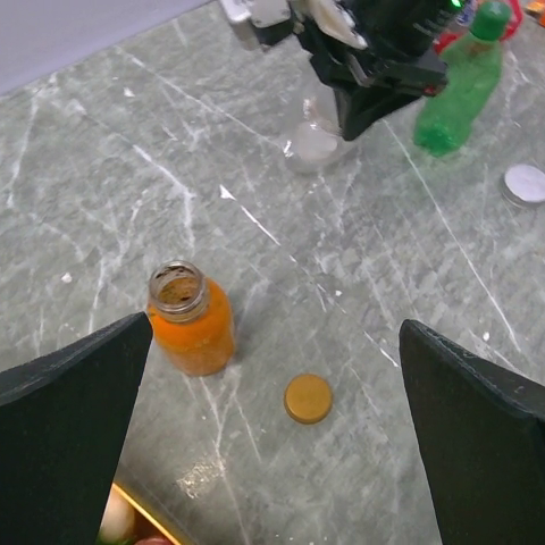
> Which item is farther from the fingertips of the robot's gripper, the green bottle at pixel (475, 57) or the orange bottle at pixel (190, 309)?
The green bottle
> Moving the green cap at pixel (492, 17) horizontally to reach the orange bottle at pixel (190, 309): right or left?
Left
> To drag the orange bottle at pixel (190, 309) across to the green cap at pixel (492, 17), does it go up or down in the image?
Up
